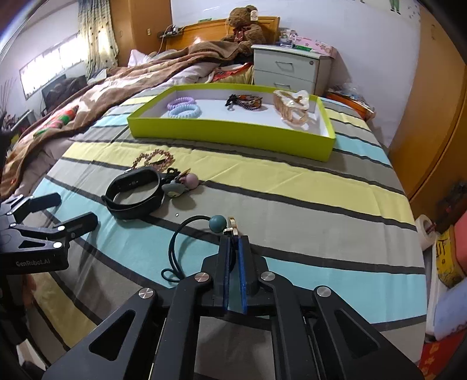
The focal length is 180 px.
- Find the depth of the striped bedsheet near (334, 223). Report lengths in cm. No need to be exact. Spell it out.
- fourteen centimetres
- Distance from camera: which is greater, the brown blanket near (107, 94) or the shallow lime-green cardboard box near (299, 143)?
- the brown blanket
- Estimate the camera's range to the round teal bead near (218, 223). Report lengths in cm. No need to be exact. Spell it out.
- thirteen centimetres
